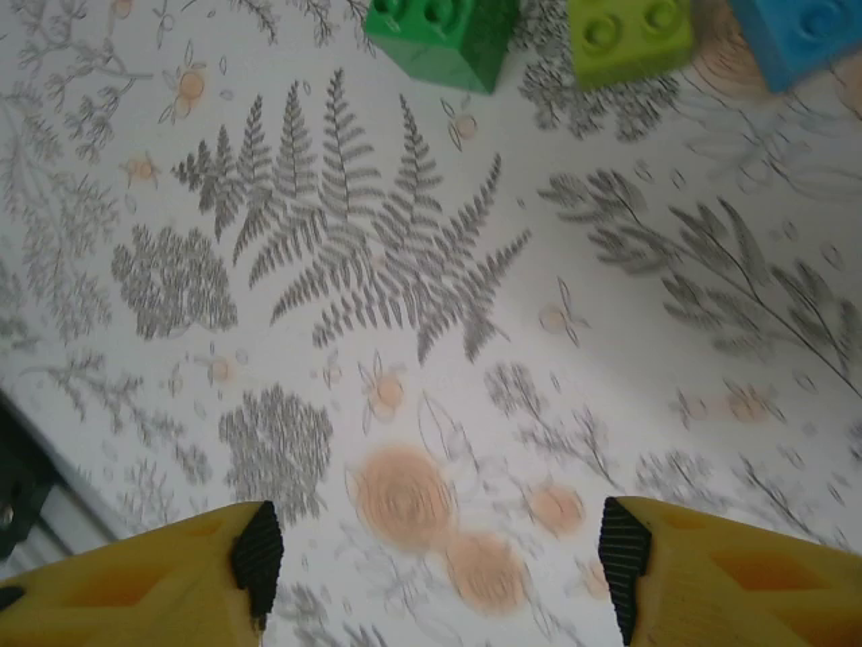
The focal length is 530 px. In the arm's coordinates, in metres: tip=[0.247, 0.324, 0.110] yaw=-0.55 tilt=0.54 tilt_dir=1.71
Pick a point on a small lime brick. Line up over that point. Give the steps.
Small lime brick: at (624, 39)
Spot straight below the gripper: (534, 416)
Gap right in the image ≈ 0.030 m
Gap up in the image ≈ 0.113 m
Image right, in the arm's axes = (cos(yaw), sin(yaw)) = (cos(-0.55), sin(-0.55)) = (0.853, -0.523)
Image up, in the arm's axes = (-sin(yaw), cos(yaw)) = (0.523, 0.853)
Move = gap right × image right + gap up × image up = 0.030 × (0.853, -0.523) + 0.113 × (0.523, 0.853) = (0.085, 0.081) m
Goal = tip + move = (0.247, 0.324) + (0.085, 0.081) = (0.332, 0.405) m
Length of the move = √(0.085² + 0.081²) = 0.117 m
Already lined up (within 0.02 m)? 0.117 ≥ 0.02, so no
